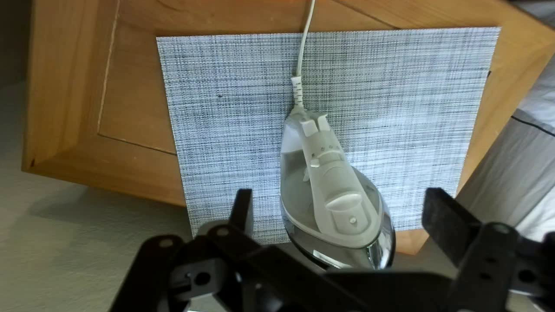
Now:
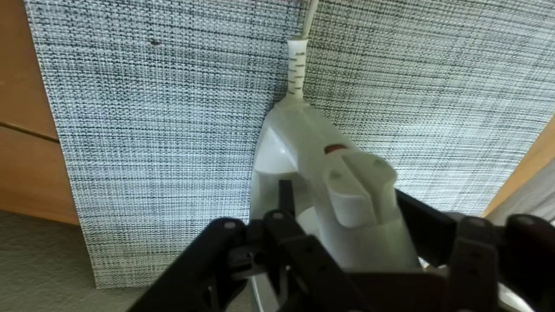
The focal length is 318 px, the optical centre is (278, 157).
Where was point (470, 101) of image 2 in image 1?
[412, 99]
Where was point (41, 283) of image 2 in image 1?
hidden
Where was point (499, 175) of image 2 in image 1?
[459, 148]
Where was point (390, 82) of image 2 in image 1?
[352, 96]
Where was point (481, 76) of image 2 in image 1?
[413, 83]
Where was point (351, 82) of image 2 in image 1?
[328, 99]
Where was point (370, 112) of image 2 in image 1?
[345, 115]
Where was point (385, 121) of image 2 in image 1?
[357, 120]
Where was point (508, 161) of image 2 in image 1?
[461, 137]
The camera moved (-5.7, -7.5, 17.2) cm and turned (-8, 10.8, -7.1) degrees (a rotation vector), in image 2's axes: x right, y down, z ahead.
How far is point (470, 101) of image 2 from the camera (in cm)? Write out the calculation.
Match in image 1: (412, 99)
Lens distortion: small
With the camera's turn undone = (412, 99) rotated by (8, -10.8, 7.1) degrees = (357, 70)
Disparity in x = 357 - 470 = -113 px
Pixels from centre = 357 - 278 = 79 px
Depth = (focal length * move right - pixels from centre * move ahead) / disparity = (318 * (-5.7) - 79 * 17.2) / (-113) = (-1812.6 - 1358.8) / (-113) = -3171.4 / (-113) = 28.1 cm
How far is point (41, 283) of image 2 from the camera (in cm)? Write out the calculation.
Match in image 1: hidden, so can't triangulate
Depth ≈ 30.0 cm
